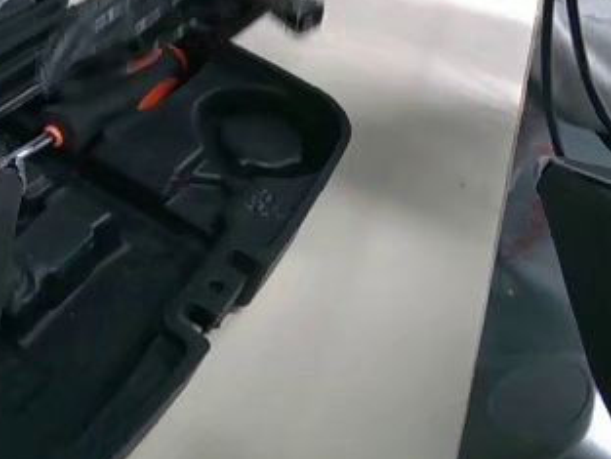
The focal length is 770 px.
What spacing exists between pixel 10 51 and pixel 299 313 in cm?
15.0

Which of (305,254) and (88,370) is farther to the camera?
(305,254)

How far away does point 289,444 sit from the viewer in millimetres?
239

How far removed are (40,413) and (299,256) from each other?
0.117 m

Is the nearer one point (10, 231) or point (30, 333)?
point (10, 231)

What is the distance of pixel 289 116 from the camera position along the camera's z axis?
31.9cm

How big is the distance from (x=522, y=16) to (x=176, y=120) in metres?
0.284

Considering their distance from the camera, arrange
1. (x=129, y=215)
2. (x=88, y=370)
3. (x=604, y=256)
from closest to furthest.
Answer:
(x=604, y=256)
(x=88, y=370)
(x=129, y=215)

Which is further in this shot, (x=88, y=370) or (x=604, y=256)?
(x=88, y=370)

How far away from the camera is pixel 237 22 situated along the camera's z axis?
0.318m

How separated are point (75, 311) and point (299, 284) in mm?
84

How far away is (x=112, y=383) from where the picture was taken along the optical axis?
0.225 meters

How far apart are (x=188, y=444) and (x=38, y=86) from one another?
14.7 centimetres

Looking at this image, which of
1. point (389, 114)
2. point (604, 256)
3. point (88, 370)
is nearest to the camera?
point (604, 256)

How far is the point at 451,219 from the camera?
13.10 inches

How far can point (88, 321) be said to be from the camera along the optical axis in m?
0.237

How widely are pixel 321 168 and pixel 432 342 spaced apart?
74 mm

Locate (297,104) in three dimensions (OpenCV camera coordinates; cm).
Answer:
(-0.3, -5.2, 31.9)

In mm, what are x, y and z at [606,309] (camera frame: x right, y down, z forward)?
(33, 9, 91)

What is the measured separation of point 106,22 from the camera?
0.918ft

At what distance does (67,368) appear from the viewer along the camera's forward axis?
22.3cm

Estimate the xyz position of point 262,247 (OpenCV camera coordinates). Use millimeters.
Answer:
(-14, 5, 258)

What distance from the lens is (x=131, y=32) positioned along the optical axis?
283 millimetres
